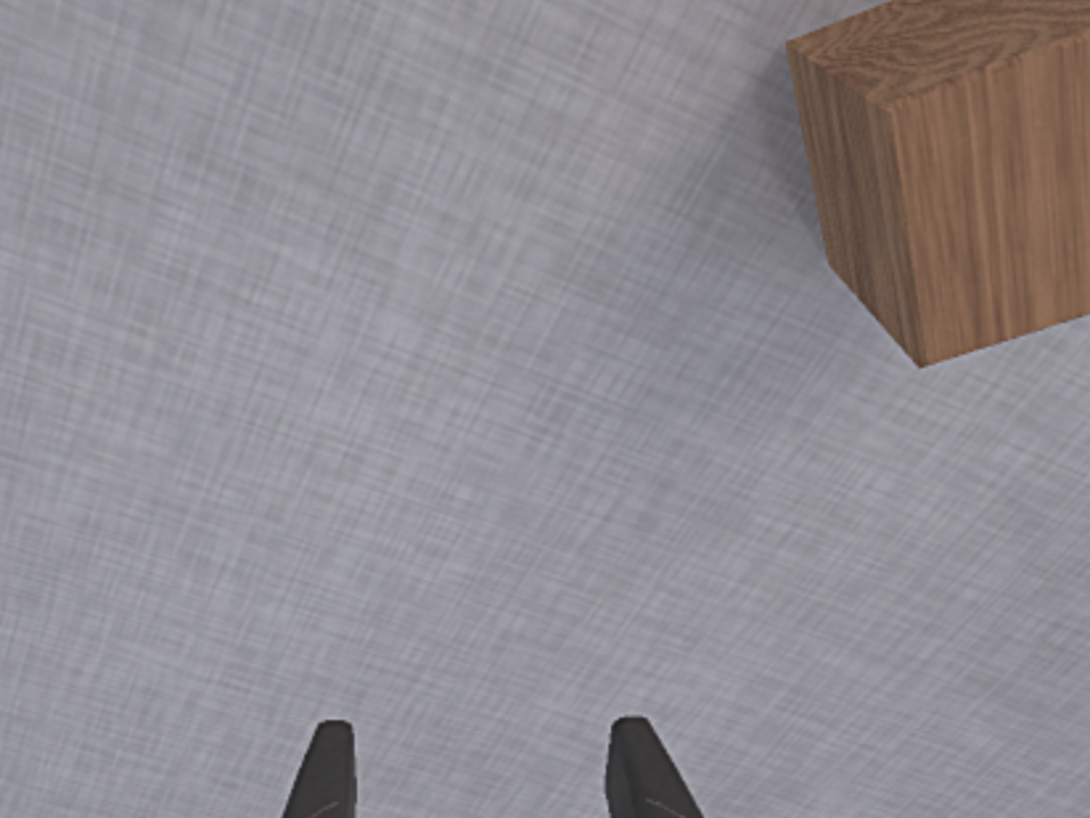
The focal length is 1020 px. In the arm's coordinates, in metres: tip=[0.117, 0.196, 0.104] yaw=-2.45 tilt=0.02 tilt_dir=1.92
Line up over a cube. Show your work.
Cube: at (1019, 144)
Going straight down, the gripper lands at: (458, 440)
Gap right in the image ≈ 0.073 m
Gap up in the image ≈ 0.074 m
Image right, in the arm's axes = (cos(yaw), sin(yaw)) = (cos(-2.45), sin(-2.45)) = (-0.770, -0.638)
Image up, in the arm's axes = (-sin(yaw), cos(yaw)) = (0.638, -0.770)
Move = gap right * image right + gap up * image up = 0.073 * (-0.770, -0.638) + 0.074 * (0.638, -0.770) = (-0.009, -0.104) m
New position = tip + move = (0.117, 0.196) + (-0.009, -0.104) = (0.108, 0.092) m
Distance to move = sqrt((-0.009)^2 + (-0.104)^2) = 0.104 m
Already lined up (within 0.02 m)? 0.104 >= 0.02, so no
